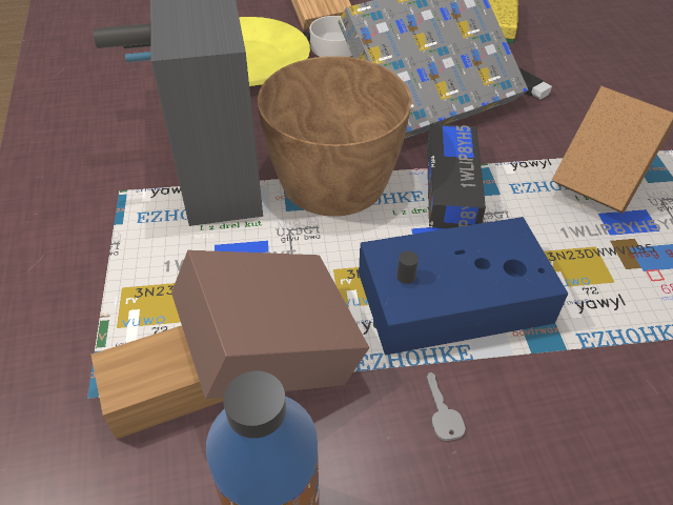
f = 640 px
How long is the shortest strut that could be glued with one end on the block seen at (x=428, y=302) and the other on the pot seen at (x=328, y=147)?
Around 0.063 m
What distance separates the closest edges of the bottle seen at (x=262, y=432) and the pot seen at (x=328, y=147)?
Around 0.240 m
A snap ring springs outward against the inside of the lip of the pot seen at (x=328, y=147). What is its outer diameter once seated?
Around 0.135 m
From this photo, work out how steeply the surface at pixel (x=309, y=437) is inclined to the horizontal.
Around 62°
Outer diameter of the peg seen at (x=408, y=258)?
Around 0.015 m
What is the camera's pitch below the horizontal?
Around 48°
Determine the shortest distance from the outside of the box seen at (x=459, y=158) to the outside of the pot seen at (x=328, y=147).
Around 0.034 m
